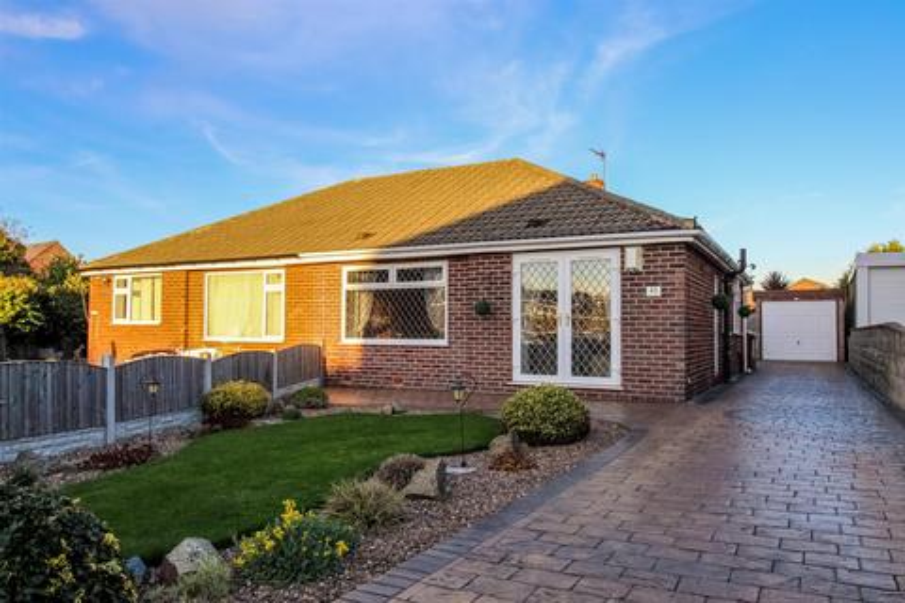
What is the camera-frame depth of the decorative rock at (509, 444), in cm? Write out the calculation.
Opposite edges: (488, 450), (528, 446)
Physical size across the line of sight ≈ 40.6 cm
Apparent size = √((528 − 488)² + (450 − 446)²) = 40 px
Focal length ≈ 640 px
Depth = focal length × physical size / apparent size = 640 × 40.6 / 40 = 649.6 cm
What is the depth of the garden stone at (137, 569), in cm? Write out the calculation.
Opposite edges: (129, 557), (143, 582)
Physical size across the line of sight ≈ 16.1 cm
Apparent size = √((143 − 129)² + (582 − 557)²) = 29 px
Depth = focal length × physical size / apparent size = 640 × 16.1 / 29 = 355.3 cm
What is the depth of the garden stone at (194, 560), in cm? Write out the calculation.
Opposite edges: (159, 577), (217, 549)
Physical size across the line of sight ≈ 35.9 cm
Apparent size = √((217 − 159)² + (577 − 549)²) = 64 px
Depth = focal length × physical size / apparent size = 640 × 35.9 / 64 = 359.0 cm
